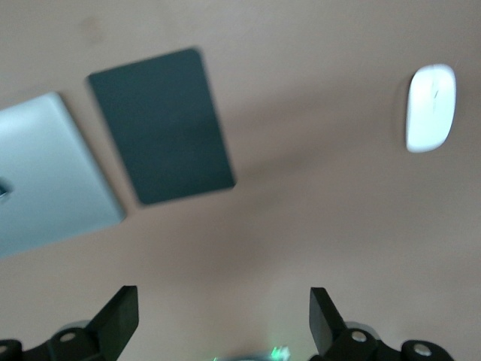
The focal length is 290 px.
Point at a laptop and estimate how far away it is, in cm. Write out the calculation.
Pixel: (57, 197)
Endpoints: (23, 102), (63, 238)
Apparent size = √((63 - 23)² + (238 - 102)²) = 142 px
Actual size ≈ 22.3 cm
Distance from the camera = focal length × actual size / apparent size = 290 × 22.3 / 142 = 45.5 cm
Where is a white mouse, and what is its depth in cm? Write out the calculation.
Pixel: (431, 99)
Endpoints: (428, 151), (433, 64)
Apparent size = √((433 - 428)² + (151 - 64)²) = 87 px
Actual size ≈ 12.2 cm
Distance from the camera = focal length × actual size / apparent size = 290 × 12.2 / 87 = 40.7 cm
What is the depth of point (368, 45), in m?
0.379
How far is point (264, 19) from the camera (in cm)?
36.7
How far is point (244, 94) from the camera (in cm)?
40.4
